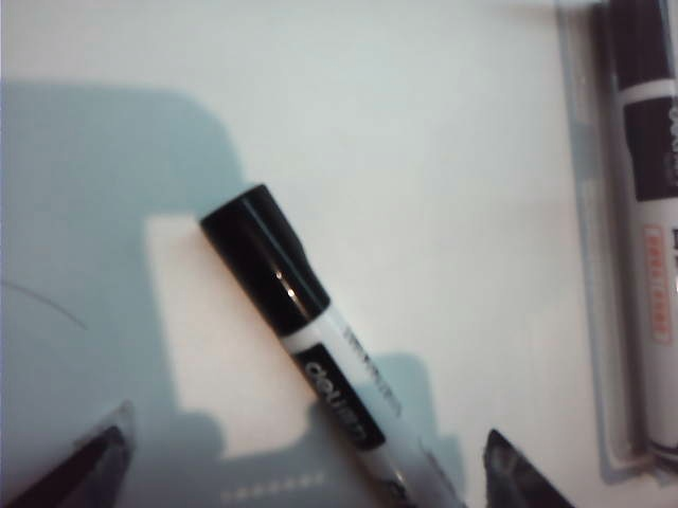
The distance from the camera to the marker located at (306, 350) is 4.2 inches.
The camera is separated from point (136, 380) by 4.2 inches.
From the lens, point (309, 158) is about 4.7 inches away.
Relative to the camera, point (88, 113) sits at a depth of 4.1 inches.
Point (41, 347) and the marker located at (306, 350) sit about 2.2 inches from each other.
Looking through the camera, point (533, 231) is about 5.5 inches away.
